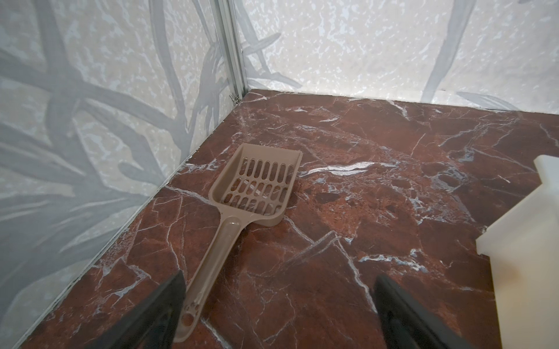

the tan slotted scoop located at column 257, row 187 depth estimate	0.242m.
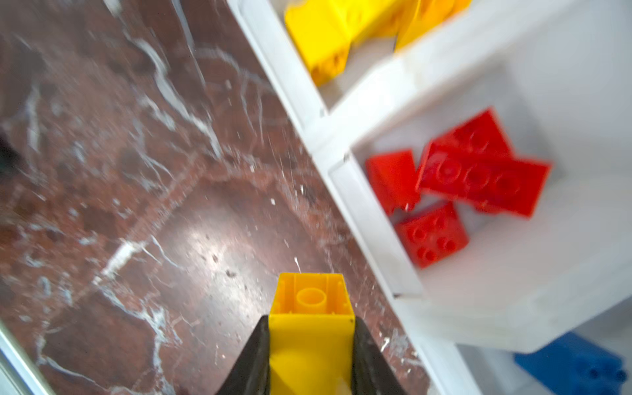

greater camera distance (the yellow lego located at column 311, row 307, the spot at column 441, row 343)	The spot at column 441, row 343.
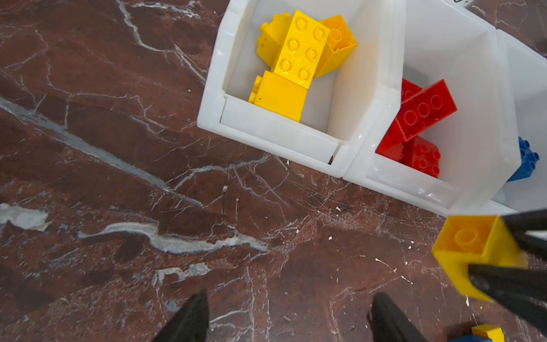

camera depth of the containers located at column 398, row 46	0.199m.
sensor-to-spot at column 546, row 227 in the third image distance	0.139m.
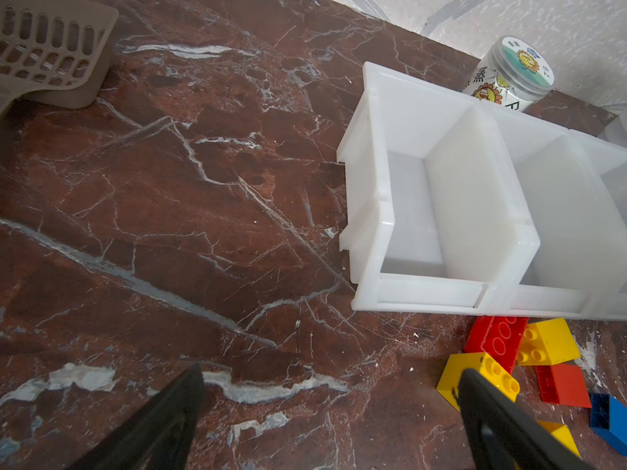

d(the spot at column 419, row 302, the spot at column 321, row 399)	0.094m.
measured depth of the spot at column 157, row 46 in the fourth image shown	0.267m.
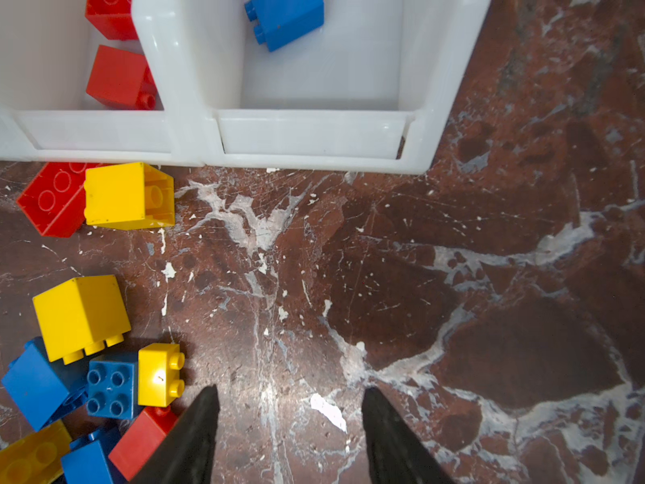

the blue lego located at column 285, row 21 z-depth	0.161m.
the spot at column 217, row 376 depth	0.170m.
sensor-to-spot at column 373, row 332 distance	0.170m.
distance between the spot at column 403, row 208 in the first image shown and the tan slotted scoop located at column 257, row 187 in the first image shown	0.163m.
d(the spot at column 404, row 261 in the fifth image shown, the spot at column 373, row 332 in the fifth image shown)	0.044m.
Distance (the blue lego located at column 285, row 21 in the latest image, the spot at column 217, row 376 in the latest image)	0.210m.
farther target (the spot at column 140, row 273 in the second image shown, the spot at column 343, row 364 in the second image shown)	The spot at column 140, row 273 in the second image shown.
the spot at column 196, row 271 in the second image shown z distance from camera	0.185m.
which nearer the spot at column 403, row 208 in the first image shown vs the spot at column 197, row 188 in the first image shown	The spot at column 403, row 208 in the first image shown.
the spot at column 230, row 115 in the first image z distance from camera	0.365m.
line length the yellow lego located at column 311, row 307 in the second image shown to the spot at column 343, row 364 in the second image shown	0.022m.
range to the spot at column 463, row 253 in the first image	0.174m.
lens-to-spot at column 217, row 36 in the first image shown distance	0.385m.
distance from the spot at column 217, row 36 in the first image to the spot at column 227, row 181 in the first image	0.305m.
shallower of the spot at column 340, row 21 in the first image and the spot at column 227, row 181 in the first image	The spot at column 227, row 181 in the first image.
